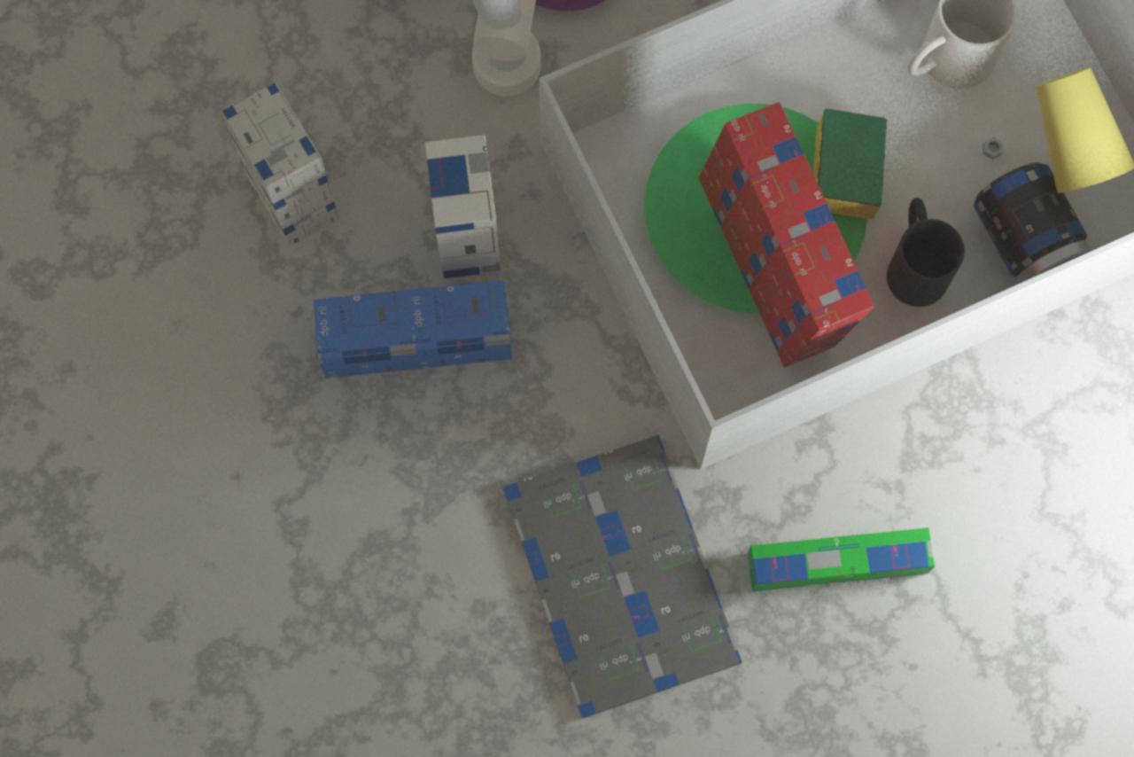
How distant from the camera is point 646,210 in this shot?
2.214m

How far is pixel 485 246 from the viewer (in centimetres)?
213.2

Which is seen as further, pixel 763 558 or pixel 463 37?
pixel 463 37

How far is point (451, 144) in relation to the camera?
6.826 ft

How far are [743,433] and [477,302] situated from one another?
0.994 ft

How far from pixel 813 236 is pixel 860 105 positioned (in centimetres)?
31.1

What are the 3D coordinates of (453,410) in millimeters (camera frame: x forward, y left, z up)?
(2174, 119, -34)

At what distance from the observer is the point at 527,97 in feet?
7.448

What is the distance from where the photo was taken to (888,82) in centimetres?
227.3

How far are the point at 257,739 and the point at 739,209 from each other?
2.356 feet

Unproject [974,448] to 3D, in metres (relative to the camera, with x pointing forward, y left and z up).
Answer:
(2.164, -0.424, -0.073)

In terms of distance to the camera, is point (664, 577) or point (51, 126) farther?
point (51, 126)

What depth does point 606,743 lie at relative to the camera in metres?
2.081

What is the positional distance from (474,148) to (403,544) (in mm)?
411

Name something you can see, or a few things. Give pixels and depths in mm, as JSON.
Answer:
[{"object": "box", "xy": [412, 329], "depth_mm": 2124}]

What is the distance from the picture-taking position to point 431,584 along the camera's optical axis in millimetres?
2124

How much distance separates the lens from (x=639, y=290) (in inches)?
80.99
